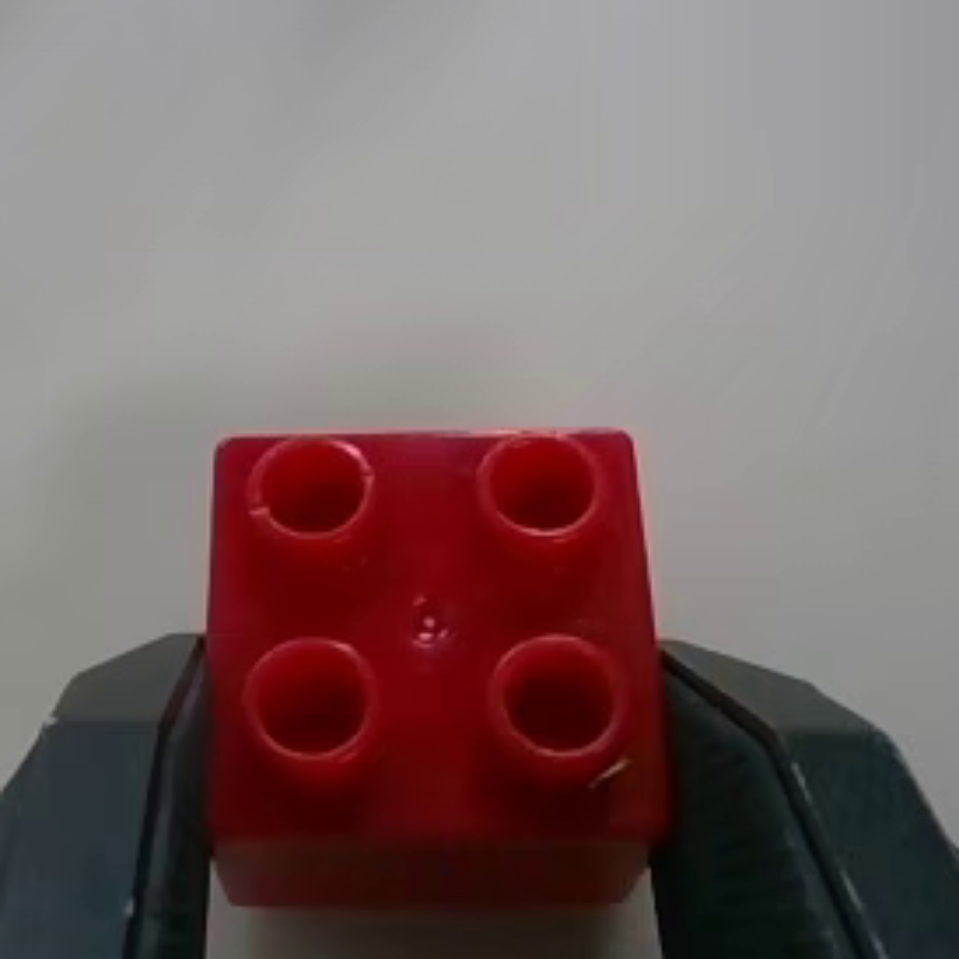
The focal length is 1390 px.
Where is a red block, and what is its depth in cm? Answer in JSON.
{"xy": [432, 666], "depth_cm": 9.2}
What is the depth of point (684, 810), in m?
0.09
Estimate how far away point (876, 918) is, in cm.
6.6
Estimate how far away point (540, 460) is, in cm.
9.6
